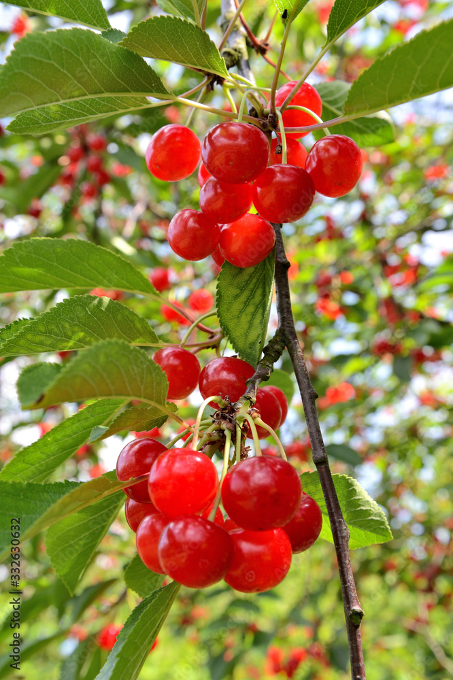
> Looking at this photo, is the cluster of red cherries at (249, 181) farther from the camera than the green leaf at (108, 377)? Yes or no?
Yes.
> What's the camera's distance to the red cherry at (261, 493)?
Around 16.7 centimetres.
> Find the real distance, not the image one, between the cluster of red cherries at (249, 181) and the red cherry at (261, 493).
Around 10.0 centimetres.
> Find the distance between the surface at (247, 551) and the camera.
Around 17.4 centimetres.
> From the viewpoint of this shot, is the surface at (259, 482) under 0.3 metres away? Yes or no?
Yes.
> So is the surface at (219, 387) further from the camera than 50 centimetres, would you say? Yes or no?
No.
